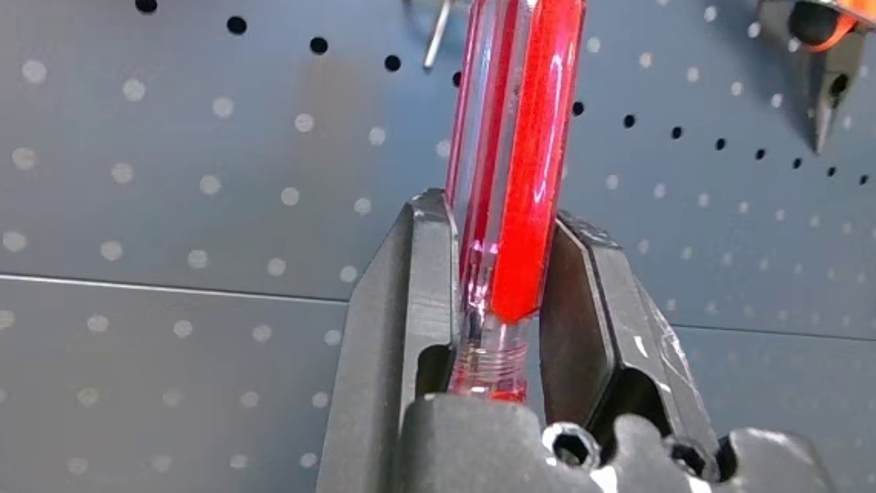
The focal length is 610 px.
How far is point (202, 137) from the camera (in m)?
0.195
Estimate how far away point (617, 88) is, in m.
0.240
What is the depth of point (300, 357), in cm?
22.1
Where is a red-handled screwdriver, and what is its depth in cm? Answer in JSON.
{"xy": [515, 148], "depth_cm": 15.7}
